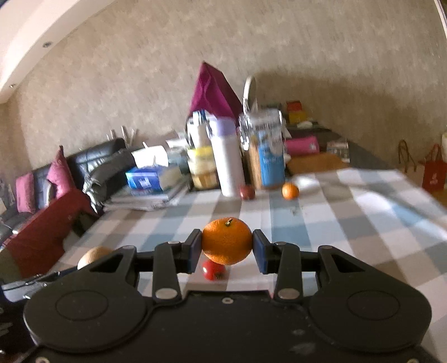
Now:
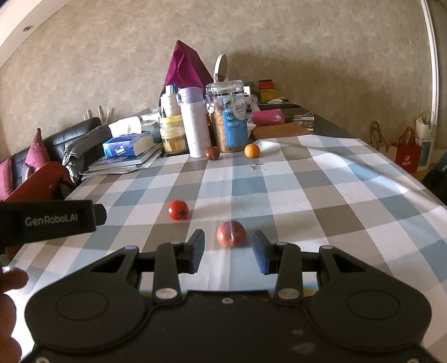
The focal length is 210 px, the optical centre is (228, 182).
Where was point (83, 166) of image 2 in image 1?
[105, 193]
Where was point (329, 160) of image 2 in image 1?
[372, 202]
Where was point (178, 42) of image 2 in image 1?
[203, 64]
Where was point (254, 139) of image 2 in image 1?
[290, 174]
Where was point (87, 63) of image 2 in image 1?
[109, 82]
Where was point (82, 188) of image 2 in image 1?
[103, 223]
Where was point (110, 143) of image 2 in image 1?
[134, 173]
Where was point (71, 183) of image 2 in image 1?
[92, 214]
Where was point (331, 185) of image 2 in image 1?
[378, 235]
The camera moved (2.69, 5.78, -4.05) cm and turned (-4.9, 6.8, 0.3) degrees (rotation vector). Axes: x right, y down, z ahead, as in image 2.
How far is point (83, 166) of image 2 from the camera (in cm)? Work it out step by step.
Same point in image 1: (105, 193)
Lens distortion: too large to triangulate
Depth ≈ 73.2 cm
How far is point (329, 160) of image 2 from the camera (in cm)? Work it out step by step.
Same point in image 1: (372, 202)
Lens distortion: too large to triangulate
Depth ≈ 43.7 cm
